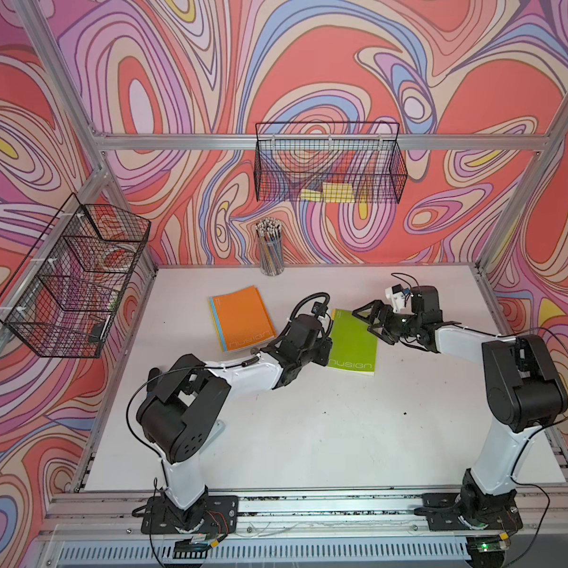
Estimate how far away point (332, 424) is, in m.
0.88
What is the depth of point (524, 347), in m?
0.57
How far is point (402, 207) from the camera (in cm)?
109.3
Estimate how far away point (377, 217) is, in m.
1.12
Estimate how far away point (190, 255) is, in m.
1.23
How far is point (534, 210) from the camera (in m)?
1.01
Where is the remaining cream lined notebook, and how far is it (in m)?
(241, 318), 1.055 m
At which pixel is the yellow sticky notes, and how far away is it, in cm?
(339, 193), 84.1 cm
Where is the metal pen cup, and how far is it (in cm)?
(271, 240), 108.9 cm
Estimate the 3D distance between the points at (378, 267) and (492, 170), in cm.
44.5
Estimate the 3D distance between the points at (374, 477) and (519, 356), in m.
0.44
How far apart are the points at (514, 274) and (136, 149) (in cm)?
117.4
